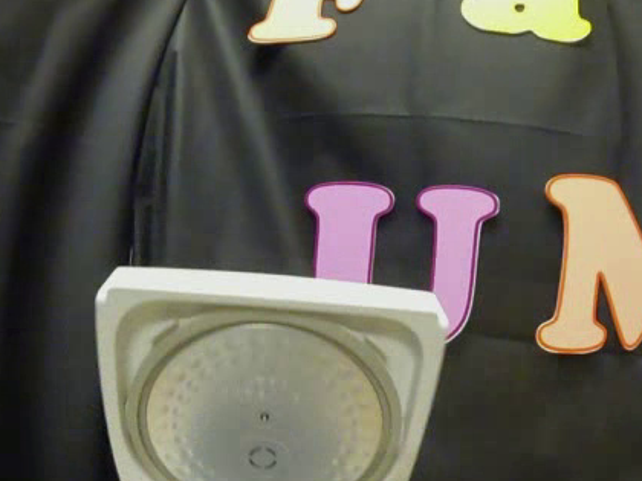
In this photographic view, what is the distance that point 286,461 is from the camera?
1.065 feet

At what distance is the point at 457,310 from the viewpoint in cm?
70.5

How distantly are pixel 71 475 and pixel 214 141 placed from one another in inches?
26.81

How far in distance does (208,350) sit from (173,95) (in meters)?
0.704

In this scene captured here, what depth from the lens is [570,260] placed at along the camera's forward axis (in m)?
0.650

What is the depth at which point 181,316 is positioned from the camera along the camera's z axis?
0.307m

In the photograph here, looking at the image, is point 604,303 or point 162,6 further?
point 162,6

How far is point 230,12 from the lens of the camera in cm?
93.0

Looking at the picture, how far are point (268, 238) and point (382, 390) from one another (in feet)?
1.733

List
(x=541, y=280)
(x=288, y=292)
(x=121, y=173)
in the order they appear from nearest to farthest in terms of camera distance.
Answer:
(x=288, y=292) < (x=541, y=280) < (x=121, y=173)

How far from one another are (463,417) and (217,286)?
1.789ft

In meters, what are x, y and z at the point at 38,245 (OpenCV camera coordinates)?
(-0.406, -0.011, 0.629)

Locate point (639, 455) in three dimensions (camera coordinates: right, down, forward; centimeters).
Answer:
(50.9, 35.9, 58.1)

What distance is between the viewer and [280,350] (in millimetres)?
317

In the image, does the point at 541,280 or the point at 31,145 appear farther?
the point at 541,280

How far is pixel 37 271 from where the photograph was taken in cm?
62.2

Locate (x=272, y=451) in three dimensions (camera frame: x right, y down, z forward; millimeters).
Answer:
(-37, 173, 324)

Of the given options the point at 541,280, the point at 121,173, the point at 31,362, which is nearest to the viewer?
the point at 31,362

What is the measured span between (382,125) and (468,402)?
526 mm

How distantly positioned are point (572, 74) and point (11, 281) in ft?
2.982

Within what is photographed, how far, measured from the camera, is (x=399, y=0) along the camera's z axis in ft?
2.747

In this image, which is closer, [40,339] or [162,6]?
[40,339]

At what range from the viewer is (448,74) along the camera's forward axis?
774mm
